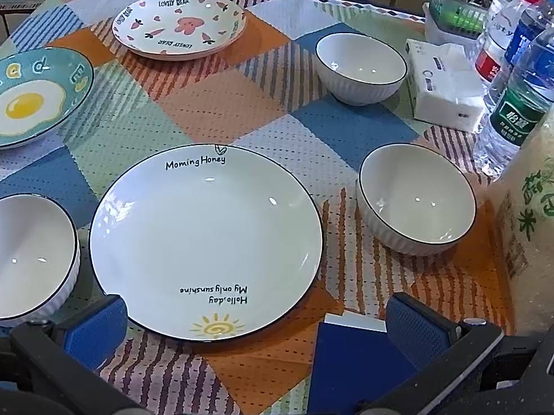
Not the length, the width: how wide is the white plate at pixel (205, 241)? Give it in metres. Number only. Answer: 0.198
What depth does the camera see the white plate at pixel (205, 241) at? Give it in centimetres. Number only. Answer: 37.6
